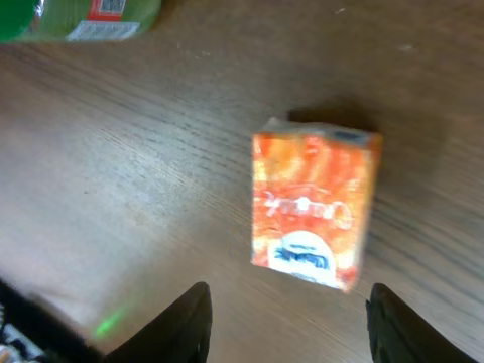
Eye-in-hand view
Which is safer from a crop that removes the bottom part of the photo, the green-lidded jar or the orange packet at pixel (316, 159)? The green-lidded jar.
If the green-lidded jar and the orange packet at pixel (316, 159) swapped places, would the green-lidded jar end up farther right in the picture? Yes.
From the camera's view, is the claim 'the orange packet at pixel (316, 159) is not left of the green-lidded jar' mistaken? No.
